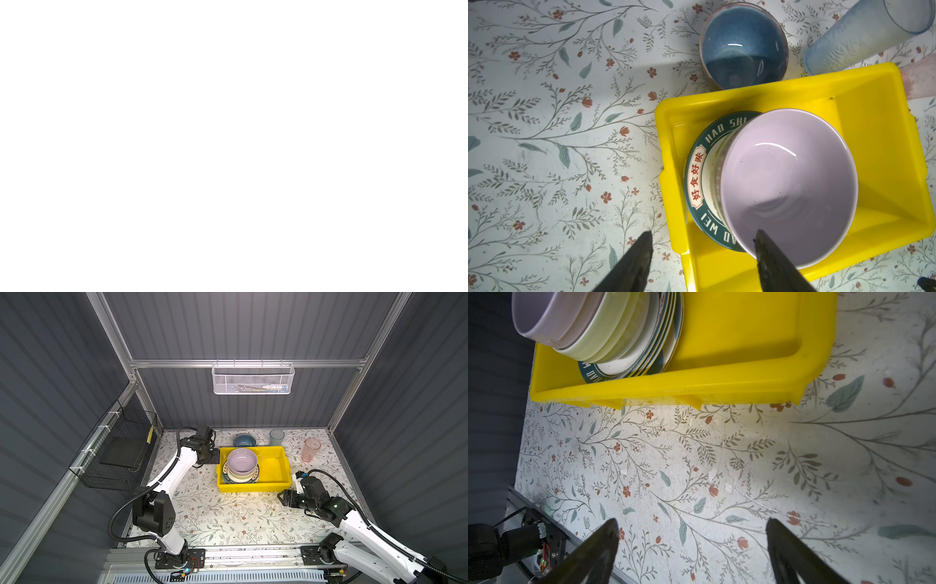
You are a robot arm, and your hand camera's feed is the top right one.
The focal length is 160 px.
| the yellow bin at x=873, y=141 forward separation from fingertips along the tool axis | 19.3 cm. |
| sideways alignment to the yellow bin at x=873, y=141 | 30.0 cm right. |
